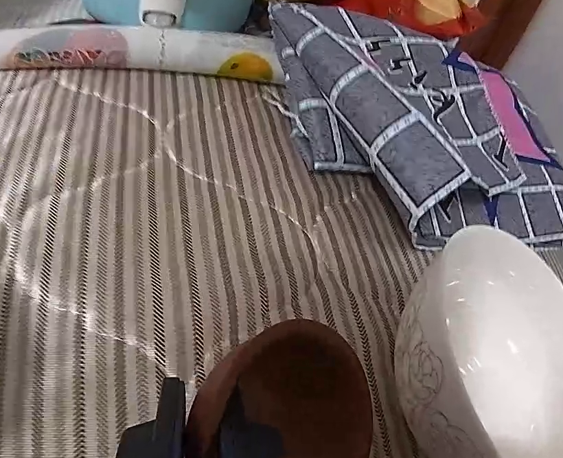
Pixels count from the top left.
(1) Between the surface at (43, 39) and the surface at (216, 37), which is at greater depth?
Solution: surface at (216, 37)
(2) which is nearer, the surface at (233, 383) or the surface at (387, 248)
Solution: surface at (233, 383)
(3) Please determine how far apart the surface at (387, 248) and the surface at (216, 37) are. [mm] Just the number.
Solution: 179
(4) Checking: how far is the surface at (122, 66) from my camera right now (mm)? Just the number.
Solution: 258
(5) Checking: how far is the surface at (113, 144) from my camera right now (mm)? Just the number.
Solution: 218
